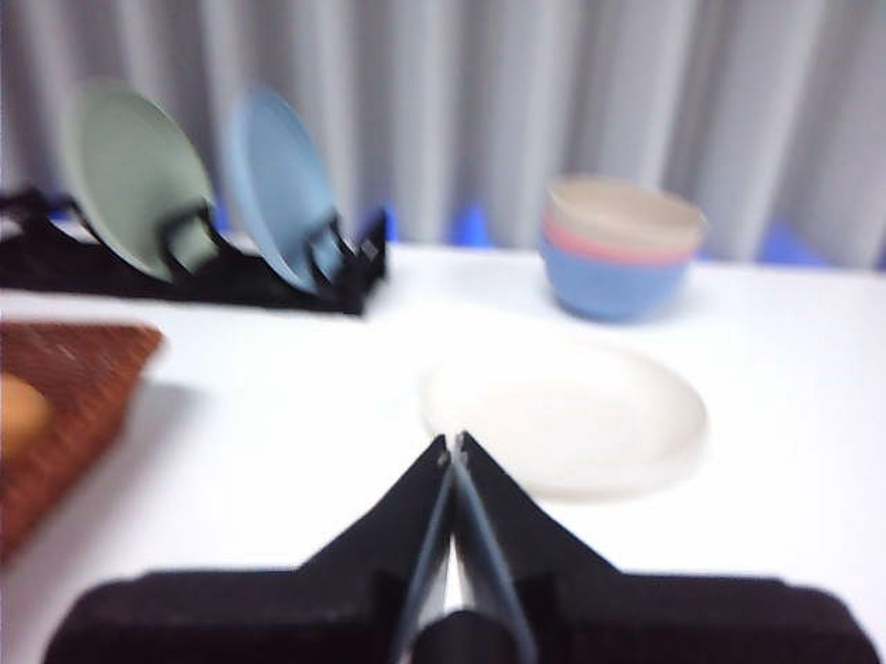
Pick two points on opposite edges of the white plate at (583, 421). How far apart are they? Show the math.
Physical span ~ 18.8 cm
Opposite edges: (427, 420), (706, 420)
Span in the image = 706 - 427 = 279 px
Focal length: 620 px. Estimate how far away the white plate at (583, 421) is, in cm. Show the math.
Distance from the camera = focal length * physical span / span in the image = 620 * 18.8 / 279 = 41.8 cm
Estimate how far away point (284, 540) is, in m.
0.348
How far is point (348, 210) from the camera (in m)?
0.794
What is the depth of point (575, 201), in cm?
64.8
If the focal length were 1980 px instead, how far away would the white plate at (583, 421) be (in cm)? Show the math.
Distance from the camera = focal length * physical span / span in the image = 1980 * 18.8 / 279 = 133.4 cm
